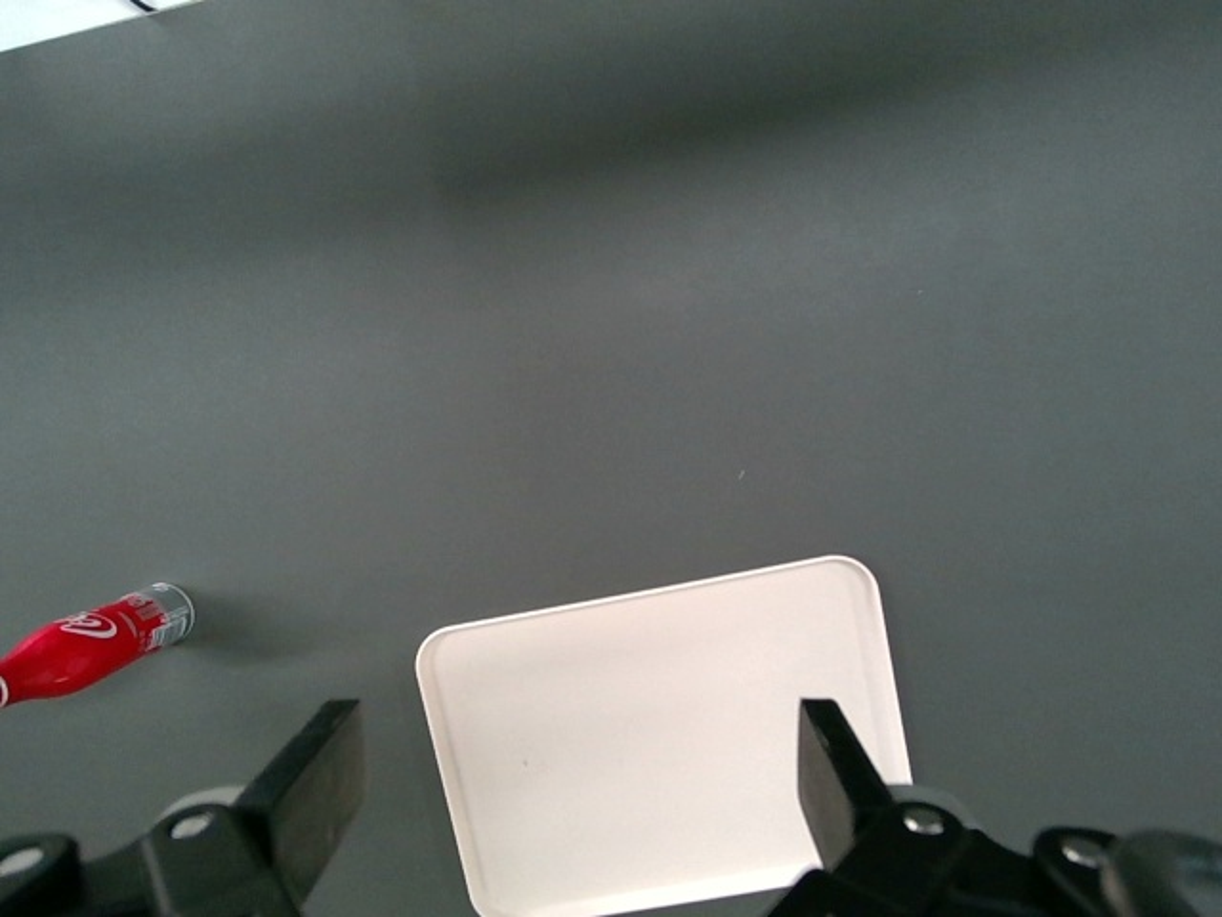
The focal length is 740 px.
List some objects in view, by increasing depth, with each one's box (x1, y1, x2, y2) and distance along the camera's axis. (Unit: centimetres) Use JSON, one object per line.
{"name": "red coca-cola bottle", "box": [0, 583, 195, 709], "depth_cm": 50.4}
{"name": "white rectangular tray", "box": [416, 558, 911, 917], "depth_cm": 60.2}

